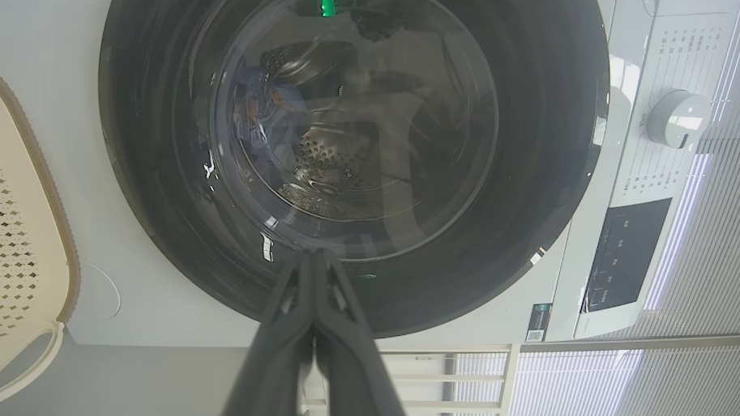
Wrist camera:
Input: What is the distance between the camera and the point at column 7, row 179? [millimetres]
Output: 360 mm
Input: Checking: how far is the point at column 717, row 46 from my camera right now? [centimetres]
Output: 37.1 cm
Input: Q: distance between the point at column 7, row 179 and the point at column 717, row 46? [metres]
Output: 0.702 m
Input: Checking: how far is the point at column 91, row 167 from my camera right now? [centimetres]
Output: 40.4 cm
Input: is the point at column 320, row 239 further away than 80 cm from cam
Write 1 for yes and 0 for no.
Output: 0
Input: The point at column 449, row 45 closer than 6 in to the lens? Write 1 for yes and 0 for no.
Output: 0
